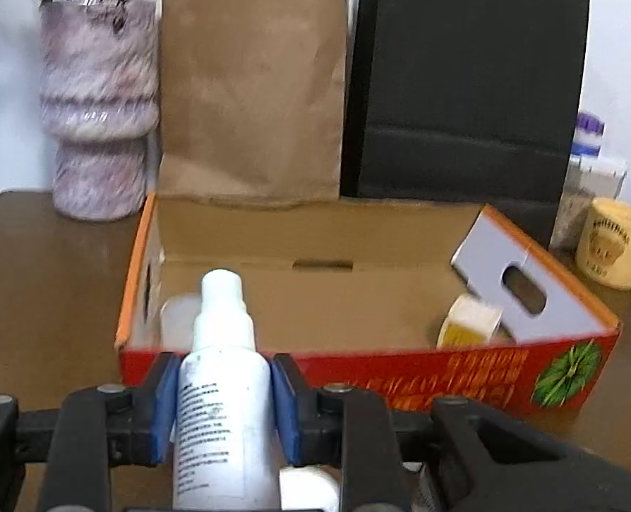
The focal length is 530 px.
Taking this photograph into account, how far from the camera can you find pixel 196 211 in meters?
0.458

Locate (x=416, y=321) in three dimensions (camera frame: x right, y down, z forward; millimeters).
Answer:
(86, 55, 442)

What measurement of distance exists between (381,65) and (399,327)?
25.8cm

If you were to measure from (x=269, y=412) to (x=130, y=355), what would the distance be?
142mm

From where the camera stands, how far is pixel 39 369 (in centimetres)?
31.8

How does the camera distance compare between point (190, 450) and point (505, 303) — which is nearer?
point (190, 450)

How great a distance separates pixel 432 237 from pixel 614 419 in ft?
0.832

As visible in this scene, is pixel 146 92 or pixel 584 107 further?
pixel 584 107

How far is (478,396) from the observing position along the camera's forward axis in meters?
0.314

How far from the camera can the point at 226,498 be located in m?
0.107

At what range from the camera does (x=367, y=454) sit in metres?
0.081

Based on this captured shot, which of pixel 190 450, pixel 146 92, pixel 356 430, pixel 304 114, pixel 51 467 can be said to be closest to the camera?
pixel 51 467

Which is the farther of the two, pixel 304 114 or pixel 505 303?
pixel 304 114

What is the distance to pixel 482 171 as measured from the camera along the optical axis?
0.559m

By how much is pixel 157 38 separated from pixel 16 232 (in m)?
0.258

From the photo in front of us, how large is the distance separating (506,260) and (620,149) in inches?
16.07

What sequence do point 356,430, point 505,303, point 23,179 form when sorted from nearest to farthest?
point 356,430 → point 505,303 → point 23,179

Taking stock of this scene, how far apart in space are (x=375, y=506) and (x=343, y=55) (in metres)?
0.544

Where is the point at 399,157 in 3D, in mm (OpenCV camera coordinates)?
(89, -102, 544)

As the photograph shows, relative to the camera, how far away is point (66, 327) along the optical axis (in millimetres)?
365

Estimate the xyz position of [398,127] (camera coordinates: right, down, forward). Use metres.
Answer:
(0.088, -0.131, 0.531)

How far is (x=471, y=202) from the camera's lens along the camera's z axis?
1.876 ft

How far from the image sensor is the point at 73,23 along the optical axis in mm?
431
